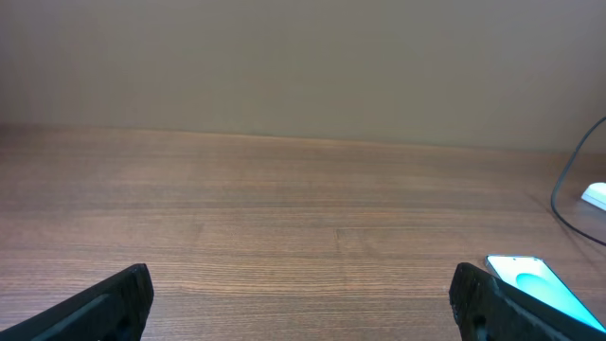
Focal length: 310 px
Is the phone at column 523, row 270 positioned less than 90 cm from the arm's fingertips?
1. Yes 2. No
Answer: 1
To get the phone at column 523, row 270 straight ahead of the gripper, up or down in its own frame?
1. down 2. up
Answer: 1
